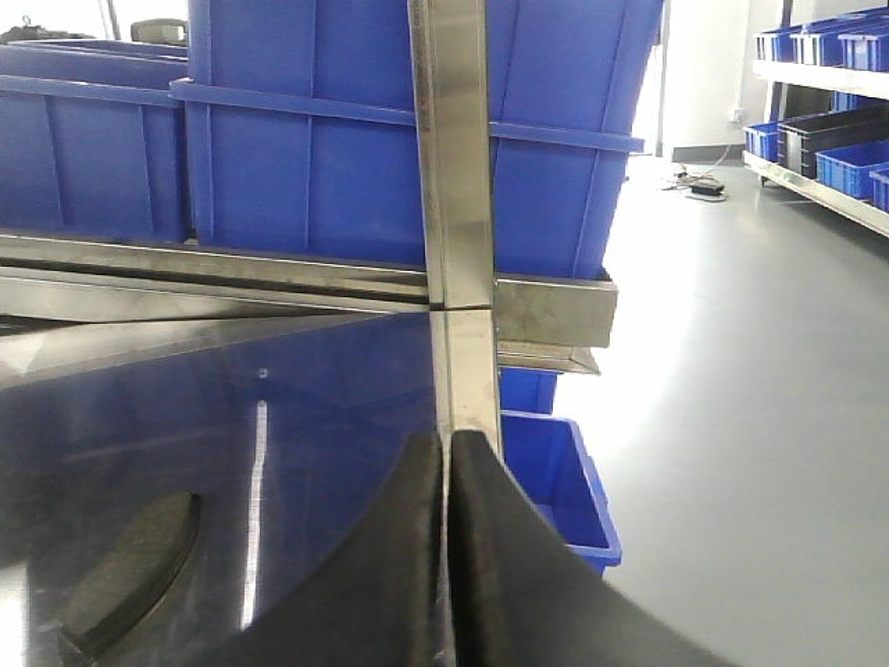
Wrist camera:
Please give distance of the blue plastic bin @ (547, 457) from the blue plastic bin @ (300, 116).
853 mm
